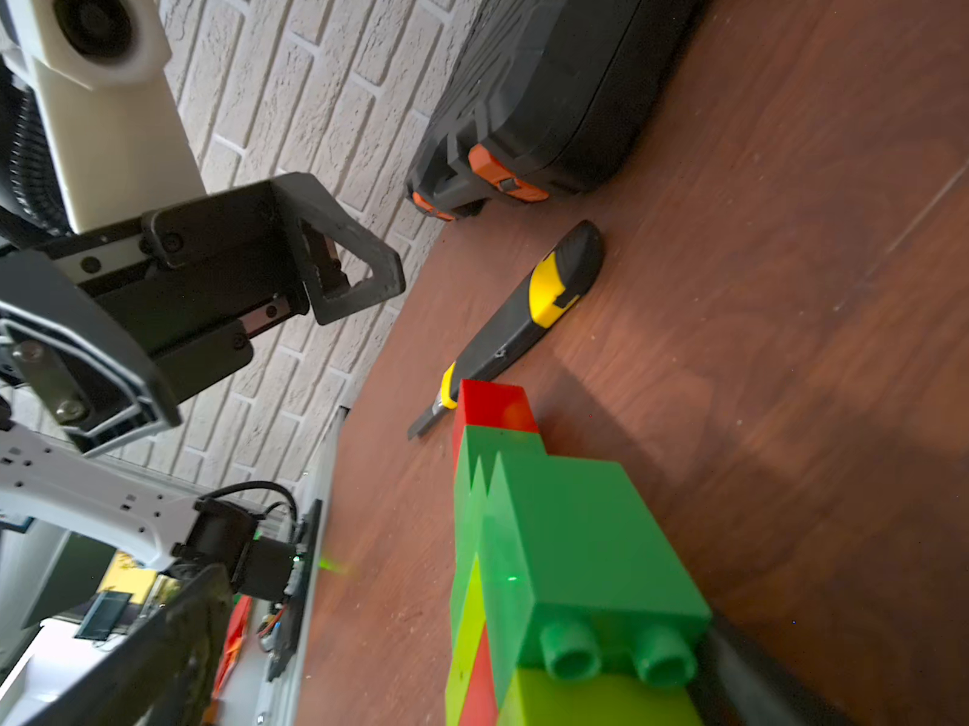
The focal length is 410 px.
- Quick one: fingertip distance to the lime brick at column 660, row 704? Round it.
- Approximately 5 centimeters.
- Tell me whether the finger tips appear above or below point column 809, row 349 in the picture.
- Below.
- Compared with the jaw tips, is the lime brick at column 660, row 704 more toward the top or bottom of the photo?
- Bottom.
